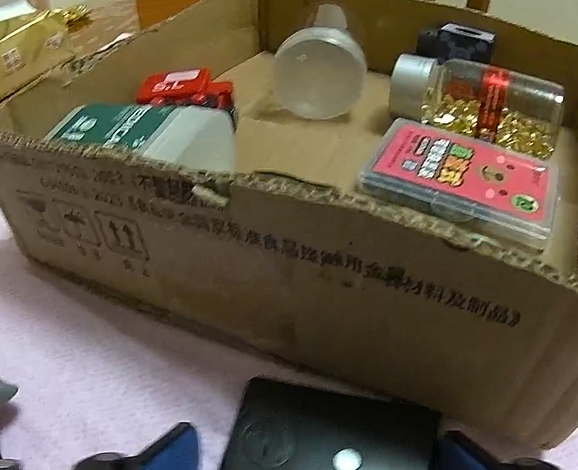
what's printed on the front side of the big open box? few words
Chinese text and handling symbols
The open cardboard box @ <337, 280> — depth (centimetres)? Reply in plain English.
Its depth is about 12.9 centimetres.
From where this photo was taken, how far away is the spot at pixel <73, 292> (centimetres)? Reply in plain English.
The spot at pixel <73, 292> sits about 20.3 centimetres away.
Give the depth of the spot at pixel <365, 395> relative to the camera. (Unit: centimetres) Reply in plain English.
16.0 centimetres, roughly.
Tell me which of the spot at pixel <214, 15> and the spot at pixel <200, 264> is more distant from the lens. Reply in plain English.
The spot at pixel <214, 15>, it's more distant.
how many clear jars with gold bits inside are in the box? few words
just one
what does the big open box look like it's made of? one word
cardboard
